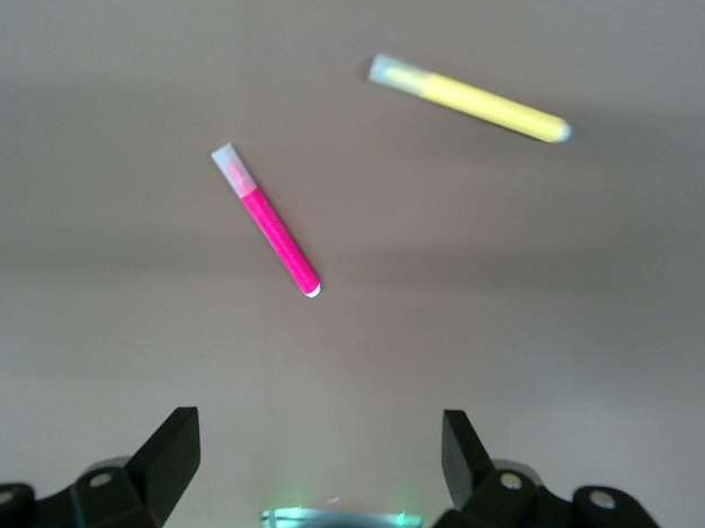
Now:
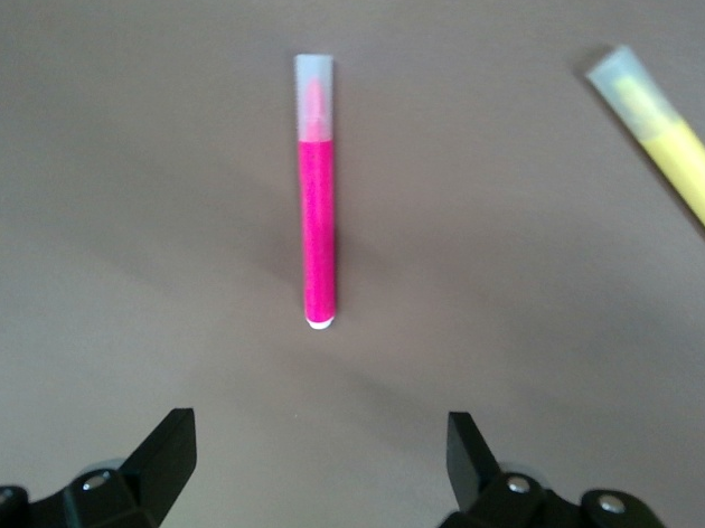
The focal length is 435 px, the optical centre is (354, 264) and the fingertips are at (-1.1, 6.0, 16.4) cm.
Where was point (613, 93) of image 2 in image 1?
[388, 79]
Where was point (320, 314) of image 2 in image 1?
[310, 287]
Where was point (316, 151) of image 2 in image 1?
[251, 199]
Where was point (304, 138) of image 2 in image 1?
[241, 194]
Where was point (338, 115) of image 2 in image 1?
[253, 172]
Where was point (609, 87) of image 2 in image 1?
[384, 78]
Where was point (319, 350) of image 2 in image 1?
[324, 309]
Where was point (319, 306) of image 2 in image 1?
[306, 282]
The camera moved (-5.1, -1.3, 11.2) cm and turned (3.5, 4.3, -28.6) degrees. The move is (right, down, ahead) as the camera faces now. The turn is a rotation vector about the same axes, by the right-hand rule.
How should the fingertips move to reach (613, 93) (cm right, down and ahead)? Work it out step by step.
Match in image 1: (388, 79)
Lens distortion: small
Without the rotation = (388, 79) rotated by (-3.5, -4.3, 28.6) degrees = (431, 140)
Disparity in x = 431 - 613 = -182 px
Pixels from centre = 431 - 354 = 77 px
Depth = (focal length * move right - pixels from centre * move ahead) / disparity = (435 * (-5.1) - 77 * 11.2) / (-182) = (-2218.5 - 862.4) / (-182) = -3080.9 / (-182) = 16.9 cm
Right of the camera ~ 10.2 cm
Down from the camera ~ -6.8 cm
From the fingertips = (right, down, depth) - fingertips = (10.2, -6.8, 16.9) - (-1.1, 6.0, 16.4) = (11.3, -12.8, 0.5) cm
Between the fingers? no
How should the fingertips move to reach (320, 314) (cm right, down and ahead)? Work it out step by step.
Match in image 1: (310, 287)
Lens distortion: small
Without the rotation = (310, 287) rotated by (-3.5, -4.3, 28.6) degrees = (266, 281)
Disparity in x = 266 - 320 = -54 px
Pixels from centre = 266 - 354 = -88 px
Depth = (focal length * move right - pixels from centre * move ahead) / disparity = (435 * (-5.1) - (-88) * 11.2) / (-54) = (-2218.5 - (-985.6)) / (-54) = -1232.9 / (-54) = 22.8 cm
Right of the camera = (x - centre x) * depth / focal length = (320 - 354) * 22.8 / 435 = -1.8 cm
Down from the camera = (y - centre y) * depth / focal length = (314 - 264) * 22.8 / 435 = 2.6 cm
From the fingertips = (right, down, depth) - fingertips = (-1.8, 2.6, 22.8) - (-1.1, 6.0, 16.4) = (-0.7, -3.4, 6.4) cm
Between the fingers? no
